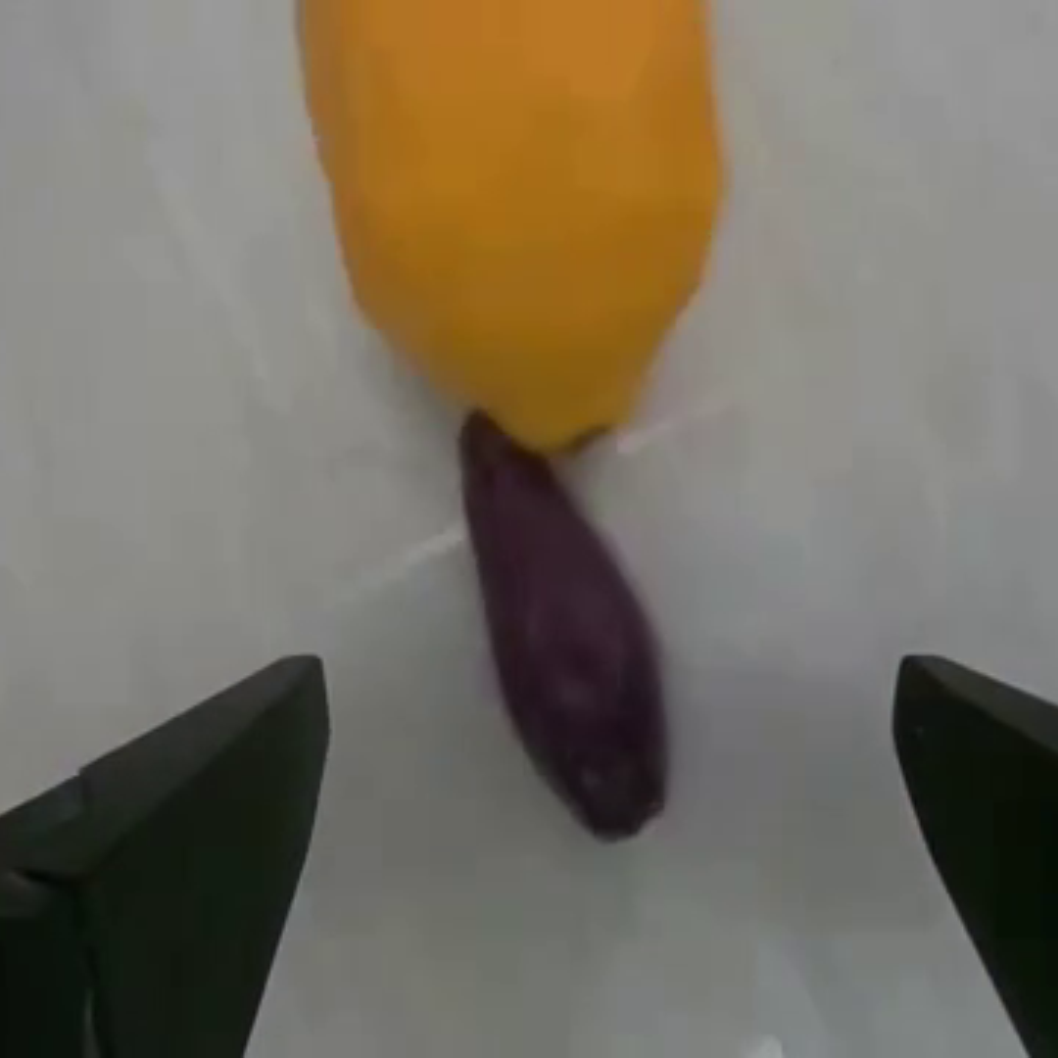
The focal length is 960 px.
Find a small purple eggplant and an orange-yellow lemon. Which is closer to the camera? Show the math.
Small purple eggplant: at (568, 630), depth ≈ 12.1 cm
Orange-yellow lemon: at (518, 207), depth ≈ 9.9 cm
Depths: 9.9 < 12.1
Answer: orange-yellow lemon
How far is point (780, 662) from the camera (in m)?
0.138
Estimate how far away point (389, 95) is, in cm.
10.1
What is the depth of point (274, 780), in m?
0.089
